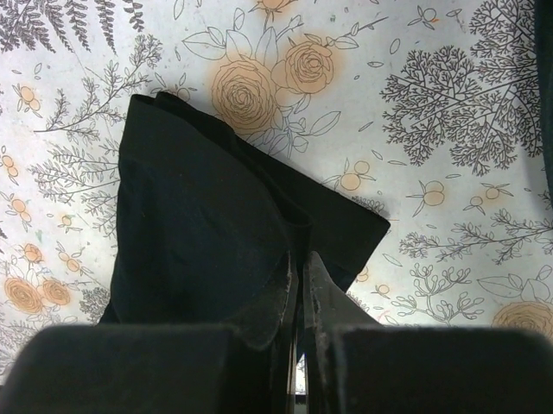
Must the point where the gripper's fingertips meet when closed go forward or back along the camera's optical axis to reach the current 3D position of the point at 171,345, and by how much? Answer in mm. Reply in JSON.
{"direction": "back", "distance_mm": 115}

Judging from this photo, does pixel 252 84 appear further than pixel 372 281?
No

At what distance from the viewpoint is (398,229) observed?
0.219m

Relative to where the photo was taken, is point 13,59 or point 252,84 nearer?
point 252,84

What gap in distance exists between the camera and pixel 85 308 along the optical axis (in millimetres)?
336

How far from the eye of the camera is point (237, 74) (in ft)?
0.691

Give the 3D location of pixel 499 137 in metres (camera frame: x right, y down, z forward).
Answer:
(0.114, -0.036, 0.182)

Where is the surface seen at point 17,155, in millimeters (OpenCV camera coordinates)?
(-188, -37, 284)

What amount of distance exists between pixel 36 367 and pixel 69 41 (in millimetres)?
253

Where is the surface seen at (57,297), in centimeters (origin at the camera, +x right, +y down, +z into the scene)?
(-19.2, 8.0, 34.1)

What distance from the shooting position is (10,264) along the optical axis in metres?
0.340

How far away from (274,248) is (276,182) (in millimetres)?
48

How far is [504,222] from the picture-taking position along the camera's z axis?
198 mm

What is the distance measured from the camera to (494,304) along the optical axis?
21.9 cm

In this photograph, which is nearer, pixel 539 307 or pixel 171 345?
pixel 171 345

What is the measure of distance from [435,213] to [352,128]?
0.068 meters

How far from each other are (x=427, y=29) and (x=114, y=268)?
0.255 m

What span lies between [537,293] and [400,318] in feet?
0.273

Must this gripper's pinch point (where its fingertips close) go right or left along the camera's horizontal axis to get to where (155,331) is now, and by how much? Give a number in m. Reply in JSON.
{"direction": "left", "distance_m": 0.021}

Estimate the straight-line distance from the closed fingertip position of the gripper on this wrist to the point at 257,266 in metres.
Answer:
0.070

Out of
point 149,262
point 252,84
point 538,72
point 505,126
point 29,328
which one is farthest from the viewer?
point 29,328

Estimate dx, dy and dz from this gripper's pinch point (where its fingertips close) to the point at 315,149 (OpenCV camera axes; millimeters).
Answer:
(13, -53, 66)

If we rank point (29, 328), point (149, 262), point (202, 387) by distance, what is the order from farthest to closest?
point (29, 328), point (149, 262), point (202, 387)

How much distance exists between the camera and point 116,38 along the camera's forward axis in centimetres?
22.4

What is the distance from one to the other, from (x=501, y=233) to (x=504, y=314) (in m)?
0.057

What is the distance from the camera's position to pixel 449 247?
0.700 feet

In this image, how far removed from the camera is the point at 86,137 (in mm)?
259
